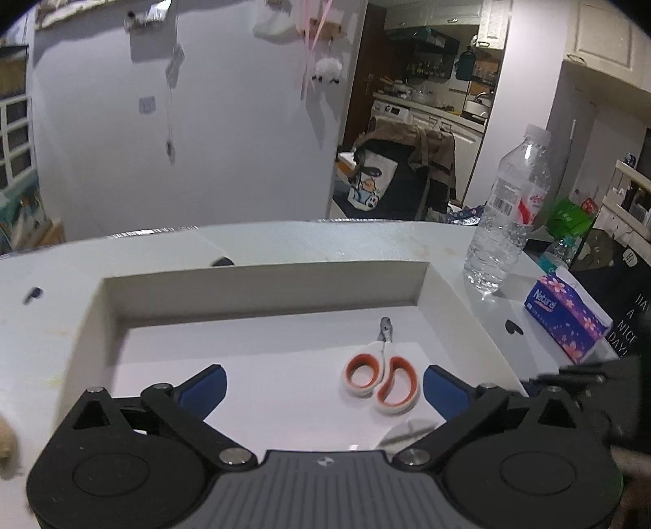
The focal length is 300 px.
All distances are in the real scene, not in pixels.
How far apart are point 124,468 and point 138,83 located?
3.451 ft

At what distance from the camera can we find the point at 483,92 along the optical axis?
156.3 cm

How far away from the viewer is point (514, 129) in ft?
4.08

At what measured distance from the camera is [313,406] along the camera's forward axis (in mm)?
214

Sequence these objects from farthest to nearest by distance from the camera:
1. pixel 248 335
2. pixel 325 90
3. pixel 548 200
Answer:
pixel 548 200, pixel 325 90, pixel 248 335

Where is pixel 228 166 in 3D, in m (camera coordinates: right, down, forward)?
(-0.326, -0.441, 0.926)

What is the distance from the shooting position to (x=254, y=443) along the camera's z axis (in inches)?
7.24

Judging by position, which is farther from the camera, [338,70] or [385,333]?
[338,70]

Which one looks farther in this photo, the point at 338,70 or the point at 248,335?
the point at 338,70

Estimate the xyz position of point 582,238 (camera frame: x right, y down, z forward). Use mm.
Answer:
(1405, -320, 1188)

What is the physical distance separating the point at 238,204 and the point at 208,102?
391mm

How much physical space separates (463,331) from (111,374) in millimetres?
304

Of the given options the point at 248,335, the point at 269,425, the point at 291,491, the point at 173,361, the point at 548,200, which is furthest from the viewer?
the point at 548,200

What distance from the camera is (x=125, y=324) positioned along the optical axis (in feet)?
0.78

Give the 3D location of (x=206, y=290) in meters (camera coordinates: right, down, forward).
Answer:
(-0.101, -0.006, 0.247)

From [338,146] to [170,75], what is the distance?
2.118 ft

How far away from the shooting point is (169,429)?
0.07 m

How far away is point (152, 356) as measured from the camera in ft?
0.72

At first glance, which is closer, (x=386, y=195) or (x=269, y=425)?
(x=269, y=425)

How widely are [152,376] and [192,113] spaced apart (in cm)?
89.7

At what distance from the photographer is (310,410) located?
8.29 inches

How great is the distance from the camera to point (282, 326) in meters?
0.27

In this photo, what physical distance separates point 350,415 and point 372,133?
1.01m
